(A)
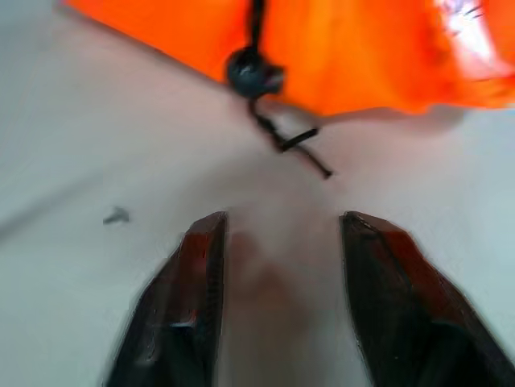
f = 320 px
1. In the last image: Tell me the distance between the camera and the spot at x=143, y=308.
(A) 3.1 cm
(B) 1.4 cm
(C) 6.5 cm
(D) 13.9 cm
(C) 6.5 cm
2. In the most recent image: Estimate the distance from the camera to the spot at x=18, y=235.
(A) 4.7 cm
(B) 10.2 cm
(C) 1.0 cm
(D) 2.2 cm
(B) 10.2 cm
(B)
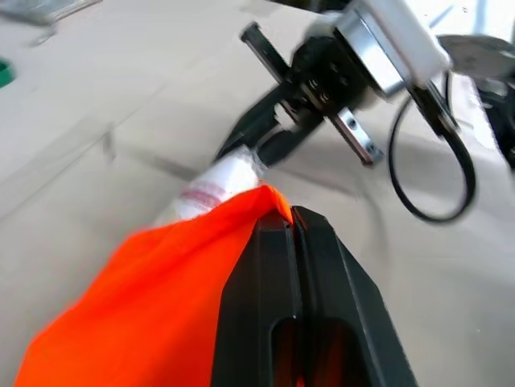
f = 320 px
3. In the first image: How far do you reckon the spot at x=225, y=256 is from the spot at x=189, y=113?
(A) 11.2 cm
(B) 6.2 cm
(B) 6.2 cm
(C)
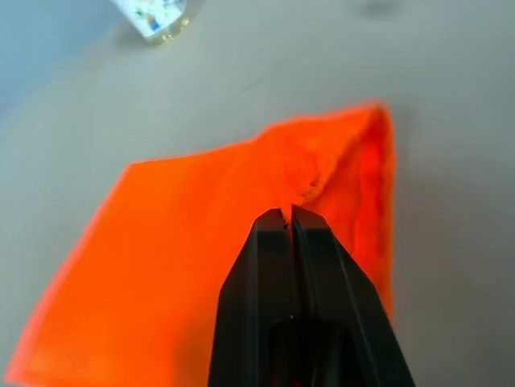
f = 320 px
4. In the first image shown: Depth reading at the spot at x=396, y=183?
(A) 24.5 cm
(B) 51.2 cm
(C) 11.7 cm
(C) 11.7 cm
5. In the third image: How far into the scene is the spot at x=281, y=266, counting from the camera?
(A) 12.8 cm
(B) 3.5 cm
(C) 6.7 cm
(C) 6.7 cm
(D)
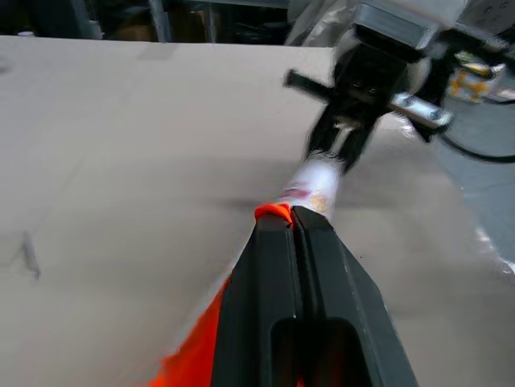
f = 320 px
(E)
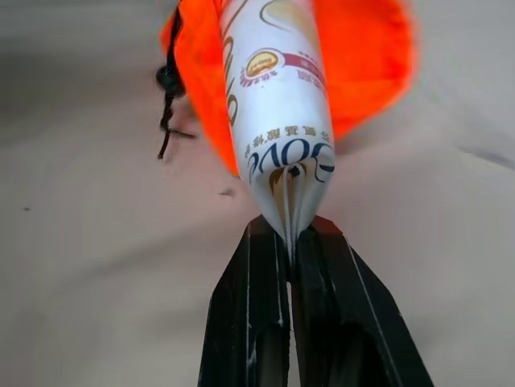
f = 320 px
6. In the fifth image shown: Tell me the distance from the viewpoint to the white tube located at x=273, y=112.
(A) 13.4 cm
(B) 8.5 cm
(B) 8.5 cm
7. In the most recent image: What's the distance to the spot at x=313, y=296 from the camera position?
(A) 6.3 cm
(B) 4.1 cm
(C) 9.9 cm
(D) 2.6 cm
(A) 6.3 cm
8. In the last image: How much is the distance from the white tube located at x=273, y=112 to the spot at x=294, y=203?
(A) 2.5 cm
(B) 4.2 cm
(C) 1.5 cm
(A) 2.5 cm
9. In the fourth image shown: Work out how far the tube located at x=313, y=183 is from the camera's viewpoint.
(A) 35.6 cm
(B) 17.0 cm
(B) 17.0 cm
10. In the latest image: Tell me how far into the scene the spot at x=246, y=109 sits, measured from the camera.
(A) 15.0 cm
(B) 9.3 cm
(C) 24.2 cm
(B) 9.3 cm
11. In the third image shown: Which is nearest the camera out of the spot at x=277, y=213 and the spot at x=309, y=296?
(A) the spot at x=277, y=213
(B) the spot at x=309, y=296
(B) the spot at x=309, y=296
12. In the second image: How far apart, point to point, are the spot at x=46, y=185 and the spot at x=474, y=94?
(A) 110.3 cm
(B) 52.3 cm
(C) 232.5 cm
(B) 52.3 cm
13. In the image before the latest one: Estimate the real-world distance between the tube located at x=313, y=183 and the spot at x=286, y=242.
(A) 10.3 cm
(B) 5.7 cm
(A) 10.3 cm
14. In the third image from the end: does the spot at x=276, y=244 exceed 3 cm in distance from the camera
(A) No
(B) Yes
(B) Yes
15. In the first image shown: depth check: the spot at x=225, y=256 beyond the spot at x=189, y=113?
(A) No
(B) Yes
(A) No
